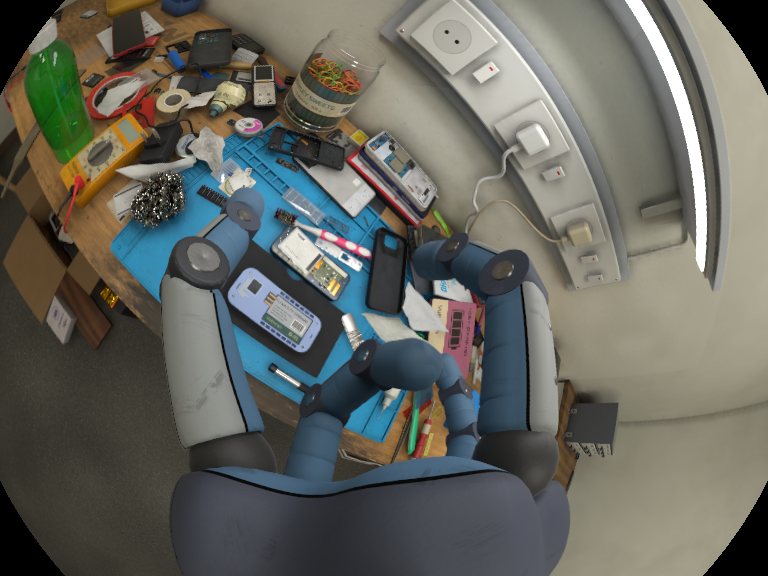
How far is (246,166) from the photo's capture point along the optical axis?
0.291 metres

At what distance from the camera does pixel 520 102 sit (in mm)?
249

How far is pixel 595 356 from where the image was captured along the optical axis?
24.19 inches

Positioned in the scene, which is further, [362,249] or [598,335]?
[598,335]

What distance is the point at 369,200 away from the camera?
396mm

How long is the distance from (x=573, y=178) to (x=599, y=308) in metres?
0.374

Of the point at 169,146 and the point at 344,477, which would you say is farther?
the point at 344,477

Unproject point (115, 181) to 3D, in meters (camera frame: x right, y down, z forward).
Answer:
(-0.335, -0.133, 0.177)

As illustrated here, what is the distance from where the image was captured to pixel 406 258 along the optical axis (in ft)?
1.353

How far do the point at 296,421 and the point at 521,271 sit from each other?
1.023 feet

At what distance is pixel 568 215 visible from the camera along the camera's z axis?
0.337 metres

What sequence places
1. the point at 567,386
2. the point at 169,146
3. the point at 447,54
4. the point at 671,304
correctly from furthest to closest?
the point at 567,386 → the point at 671,304 → the point at 447,54 → the point at 169,146

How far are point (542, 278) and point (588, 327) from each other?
0.236m

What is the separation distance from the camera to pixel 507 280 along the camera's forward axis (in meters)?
0.066

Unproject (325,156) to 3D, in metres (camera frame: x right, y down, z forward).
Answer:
(-0.088, -0.198, 0.349)

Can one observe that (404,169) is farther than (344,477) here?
No

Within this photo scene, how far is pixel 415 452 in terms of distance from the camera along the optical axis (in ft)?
1.196

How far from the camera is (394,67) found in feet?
0.992

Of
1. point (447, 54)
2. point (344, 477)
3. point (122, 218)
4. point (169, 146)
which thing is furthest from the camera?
point (344, 477)

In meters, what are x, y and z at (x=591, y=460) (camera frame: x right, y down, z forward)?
(1.155, 0.960, 0.878)

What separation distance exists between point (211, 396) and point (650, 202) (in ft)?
1.790

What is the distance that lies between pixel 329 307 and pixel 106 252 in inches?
11.83

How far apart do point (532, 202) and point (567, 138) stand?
143 millimetres
